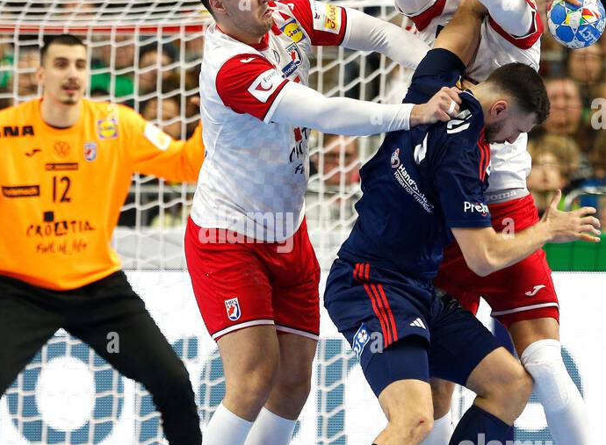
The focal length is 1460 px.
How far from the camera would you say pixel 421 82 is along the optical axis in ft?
16.3

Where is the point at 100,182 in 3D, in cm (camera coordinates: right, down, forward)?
(-96, -19, 687)

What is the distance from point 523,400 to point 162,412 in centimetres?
208

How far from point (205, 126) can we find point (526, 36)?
46.5 inches

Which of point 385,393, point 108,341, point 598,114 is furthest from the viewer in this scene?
point 598,114

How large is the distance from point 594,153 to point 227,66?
206 inches

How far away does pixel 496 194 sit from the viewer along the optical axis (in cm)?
533

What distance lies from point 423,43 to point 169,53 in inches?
144

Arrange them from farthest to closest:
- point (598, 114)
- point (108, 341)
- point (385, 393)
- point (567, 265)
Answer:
point (598, 114) → point (567, 265) → point (108, 341) → point (385, 393)

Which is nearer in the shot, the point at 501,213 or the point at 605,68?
the point at 501,213

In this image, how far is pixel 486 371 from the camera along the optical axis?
4991 mm

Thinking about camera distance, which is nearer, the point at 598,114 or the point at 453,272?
the point at 453,272

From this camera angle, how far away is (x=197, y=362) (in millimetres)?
7764

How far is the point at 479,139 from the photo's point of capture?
15.9 feet

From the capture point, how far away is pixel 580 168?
9.37 metres

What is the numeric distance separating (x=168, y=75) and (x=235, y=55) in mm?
3871

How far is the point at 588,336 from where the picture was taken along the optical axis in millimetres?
7721

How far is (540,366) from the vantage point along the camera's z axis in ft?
16.9

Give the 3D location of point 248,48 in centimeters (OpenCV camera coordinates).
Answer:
(-19, -60, 502)

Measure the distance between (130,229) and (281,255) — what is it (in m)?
3.29

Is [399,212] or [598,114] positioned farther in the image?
[598,114]

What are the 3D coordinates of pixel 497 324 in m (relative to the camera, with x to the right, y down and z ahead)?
(0.97, 0.51, 7.27)

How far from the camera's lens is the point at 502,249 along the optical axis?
4.78 m
